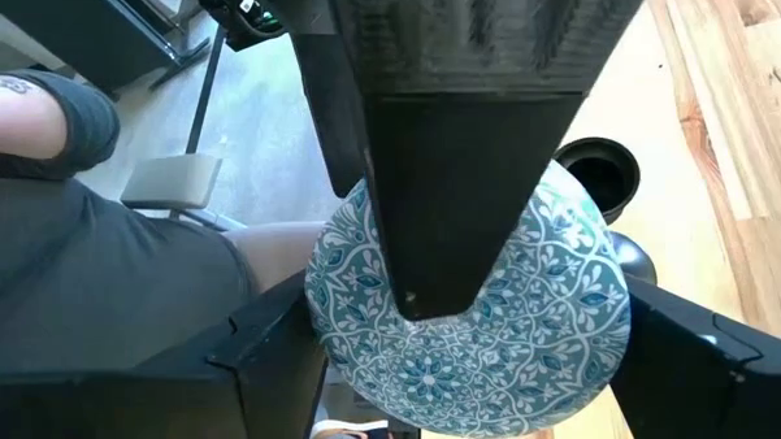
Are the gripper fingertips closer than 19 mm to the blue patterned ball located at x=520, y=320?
No.

